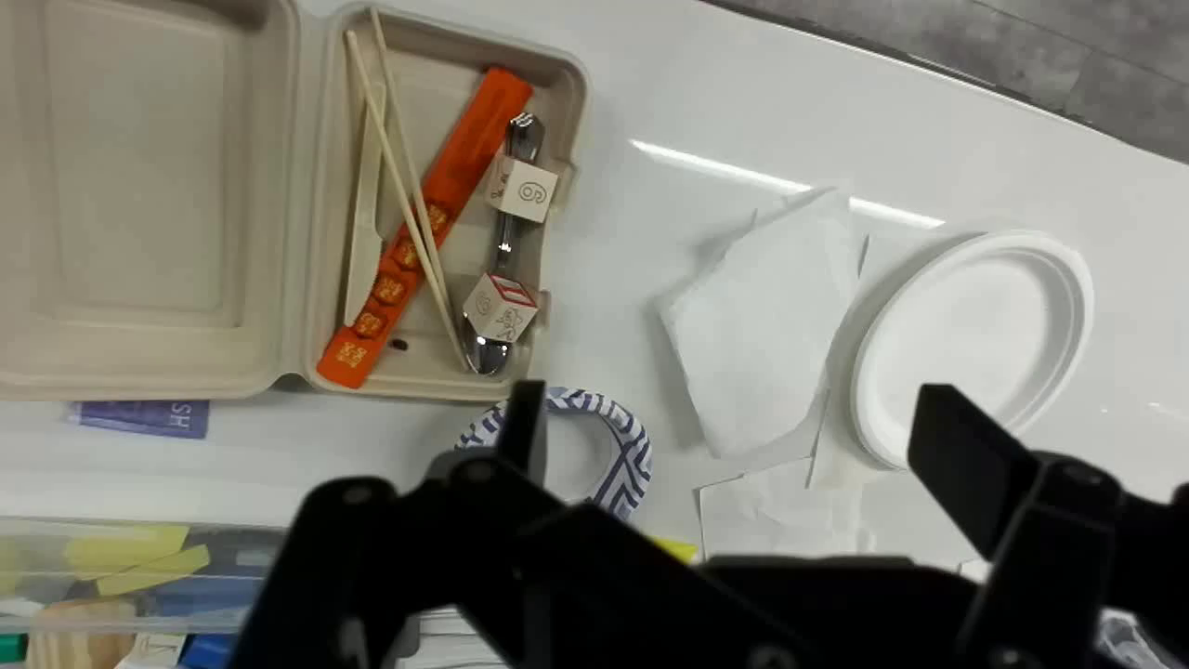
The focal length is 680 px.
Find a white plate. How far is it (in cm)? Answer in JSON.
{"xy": [980, 328], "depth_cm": 56.7}
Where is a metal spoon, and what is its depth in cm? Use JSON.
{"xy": [489, 354], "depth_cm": 45.0}
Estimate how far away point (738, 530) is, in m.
0.614
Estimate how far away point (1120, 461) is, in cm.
69.5
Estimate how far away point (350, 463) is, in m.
0.496
